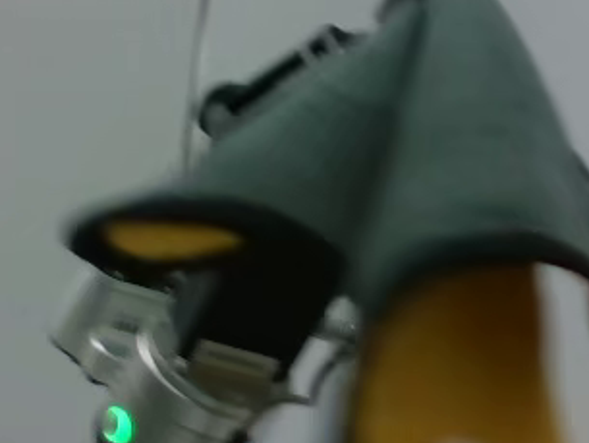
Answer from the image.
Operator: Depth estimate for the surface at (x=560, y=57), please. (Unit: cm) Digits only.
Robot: 88.4
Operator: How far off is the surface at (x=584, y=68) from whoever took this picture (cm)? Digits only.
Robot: 88.6
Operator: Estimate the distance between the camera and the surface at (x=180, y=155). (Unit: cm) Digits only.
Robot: 80.7
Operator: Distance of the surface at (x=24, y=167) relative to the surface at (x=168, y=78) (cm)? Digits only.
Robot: 11.8
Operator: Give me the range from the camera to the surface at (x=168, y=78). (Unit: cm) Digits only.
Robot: 81.5
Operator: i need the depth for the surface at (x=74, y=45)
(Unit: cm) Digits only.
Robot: 80.6
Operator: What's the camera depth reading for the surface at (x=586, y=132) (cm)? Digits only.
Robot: 87.6
